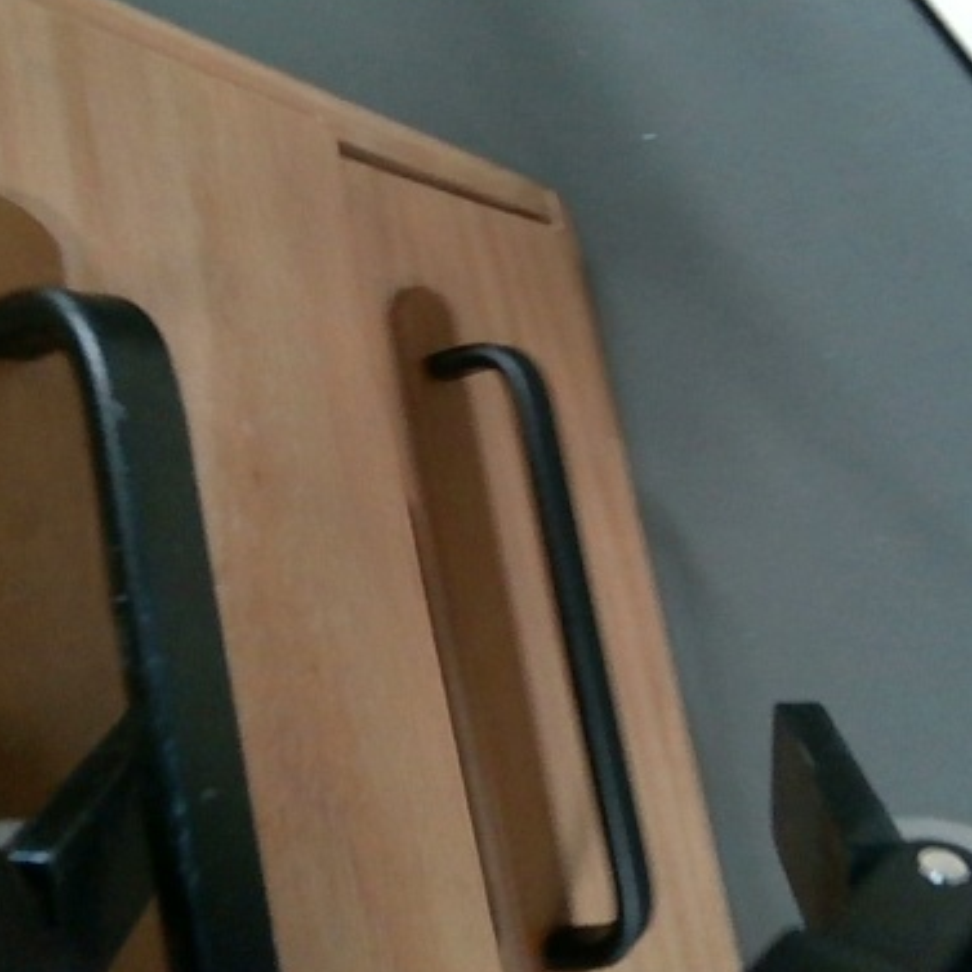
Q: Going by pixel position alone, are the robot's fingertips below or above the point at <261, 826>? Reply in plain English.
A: In the photo, the robot's fingertips are above the point at <261, 826>.
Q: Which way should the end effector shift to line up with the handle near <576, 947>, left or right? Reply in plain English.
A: From what I can see, right.
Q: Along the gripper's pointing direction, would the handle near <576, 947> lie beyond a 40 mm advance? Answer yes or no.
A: Yes
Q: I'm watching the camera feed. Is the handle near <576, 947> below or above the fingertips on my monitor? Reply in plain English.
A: The handle near <576, 947> appears below the fingertips in the photo.
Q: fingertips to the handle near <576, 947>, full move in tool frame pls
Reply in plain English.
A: Shift 21 mm right, 106 mm down and 88 mm forward.
